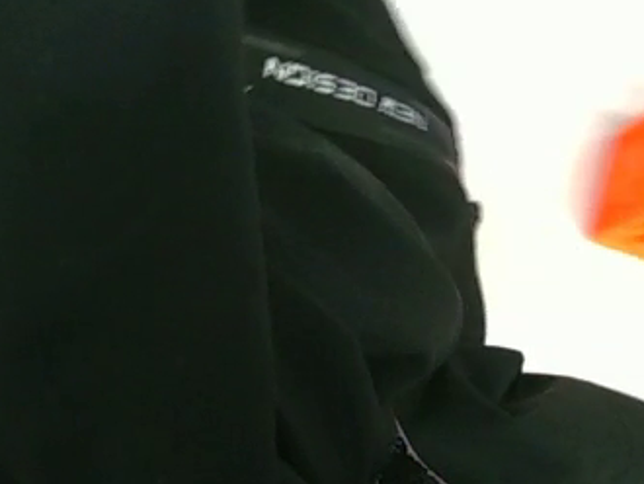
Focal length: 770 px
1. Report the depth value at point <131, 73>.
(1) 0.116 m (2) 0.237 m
1
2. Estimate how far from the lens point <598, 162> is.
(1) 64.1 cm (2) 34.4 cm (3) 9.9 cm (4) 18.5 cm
2
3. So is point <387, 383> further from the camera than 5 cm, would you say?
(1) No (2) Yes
2
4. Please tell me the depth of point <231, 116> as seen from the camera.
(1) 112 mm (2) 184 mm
1
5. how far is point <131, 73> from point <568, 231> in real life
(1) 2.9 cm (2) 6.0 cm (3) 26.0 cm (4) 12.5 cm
3
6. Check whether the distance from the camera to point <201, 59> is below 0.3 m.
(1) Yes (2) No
1
